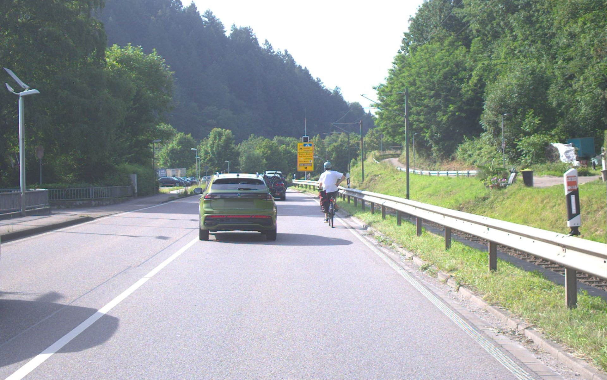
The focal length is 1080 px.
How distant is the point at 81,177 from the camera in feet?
184

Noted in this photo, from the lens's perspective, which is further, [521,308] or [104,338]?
[521,308]

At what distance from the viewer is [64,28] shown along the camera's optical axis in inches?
1964

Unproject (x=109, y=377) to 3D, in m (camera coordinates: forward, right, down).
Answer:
(7.96, -1.41, 1.39)

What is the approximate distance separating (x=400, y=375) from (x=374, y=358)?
31.2 inches

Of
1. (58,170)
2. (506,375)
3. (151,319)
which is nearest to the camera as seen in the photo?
(506,375)

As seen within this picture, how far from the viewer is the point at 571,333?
932 cm

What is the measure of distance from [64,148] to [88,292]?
1513 inches

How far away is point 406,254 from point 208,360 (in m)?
11.7

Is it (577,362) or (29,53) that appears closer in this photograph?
(577,362)

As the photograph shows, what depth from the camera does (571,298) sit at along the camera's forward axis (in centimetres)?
1181

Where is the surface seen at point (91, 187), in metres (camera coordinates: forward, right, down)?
(50.44, -9.77, 0.05)

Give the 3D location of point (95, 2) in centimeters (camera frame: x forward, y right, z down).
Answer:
(5211, -994, -875)

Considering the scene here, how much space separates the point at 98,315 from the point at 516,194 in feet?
144

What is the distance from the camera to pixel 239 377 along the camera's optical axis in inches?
317

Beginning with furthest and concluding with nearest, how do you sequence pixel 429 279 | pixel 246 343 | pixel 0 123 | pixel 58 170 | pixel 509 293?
1. pixel 58 170
2. pixel 0 123
3. pixel 429 279
4. pixel 509 293
5. pixel 246 343

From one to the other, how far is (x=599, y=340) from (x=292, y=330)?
3124 mm

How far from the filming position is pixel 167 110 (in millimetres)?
72262

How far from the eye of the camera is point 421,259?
18.7 metres

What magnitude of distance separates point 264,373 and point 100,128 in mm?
42815

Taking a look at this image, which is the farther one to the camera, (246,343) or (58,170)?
(58,170)

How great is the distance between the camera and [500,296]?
39.9ft

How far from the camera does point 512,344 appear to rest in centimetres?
977
